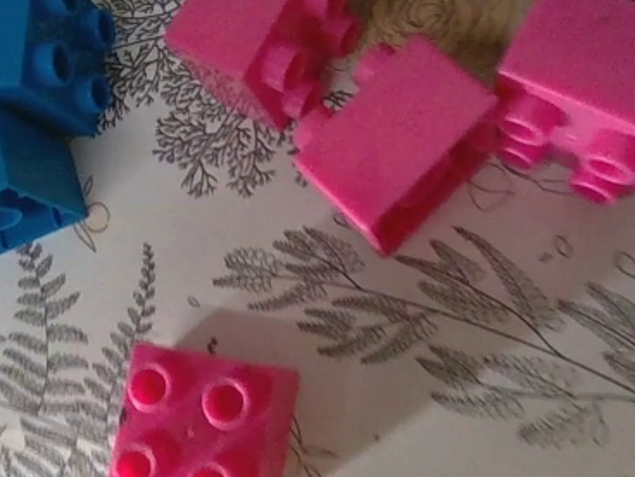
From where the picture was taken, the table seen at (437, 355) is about 14.1 cm away.
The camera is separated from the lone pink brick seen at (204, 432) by 12.7 cm.
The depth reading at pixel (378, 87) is 12.1 cm.
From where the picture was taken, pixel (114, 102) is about 16.8 cm away.
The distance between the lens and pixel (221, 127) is 16.1 cm.
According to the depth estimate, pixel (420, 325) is 14.3 cm from the camera.
